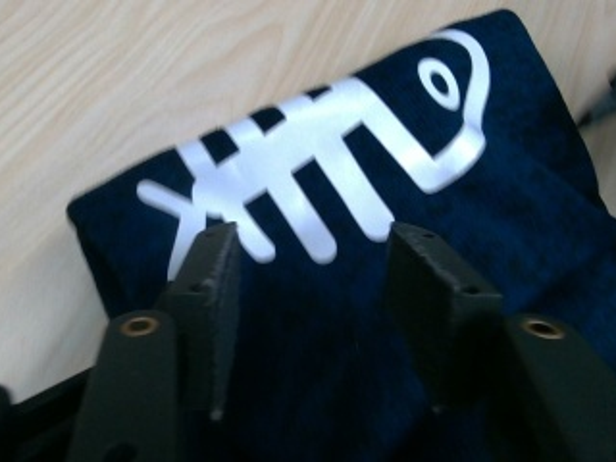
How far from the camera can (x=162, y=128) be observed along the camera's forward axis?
0.182 m

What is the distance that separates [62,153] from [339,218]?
11.8 centimetres

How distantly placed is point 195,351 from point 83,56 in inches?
6.79

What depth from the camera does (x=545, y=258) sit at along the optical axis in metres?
0.145

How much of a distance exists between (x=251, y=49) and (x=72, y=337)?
158 millimetres

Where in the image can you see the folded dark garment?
[409,220]

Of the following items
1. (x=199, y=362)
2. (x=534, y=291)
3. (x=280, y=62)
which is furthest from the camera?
(x=280, y=62)

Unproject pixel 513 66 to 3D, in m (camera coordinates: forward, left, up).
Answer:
(0.178, -0.084, 0.068)

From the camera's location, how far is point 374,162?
146 mm

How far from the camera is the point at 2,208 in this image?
0.152 m

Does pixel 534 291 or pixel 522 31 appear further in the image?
pixel 522 31

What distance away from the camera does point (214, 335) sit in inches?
2.90

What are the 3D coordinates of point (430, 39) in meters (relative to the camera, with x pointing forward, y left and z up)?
(0.168, -0.048, 0.075)

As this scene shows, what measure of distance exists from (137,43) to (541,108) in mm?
183

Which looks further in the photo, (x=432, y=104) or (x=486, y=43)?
(x=486, y=43)

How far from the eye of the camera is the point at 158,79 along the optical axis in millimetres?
190

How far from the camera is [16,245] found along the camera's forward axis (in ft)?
0.487

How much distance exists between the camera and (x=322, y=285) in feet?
0.438
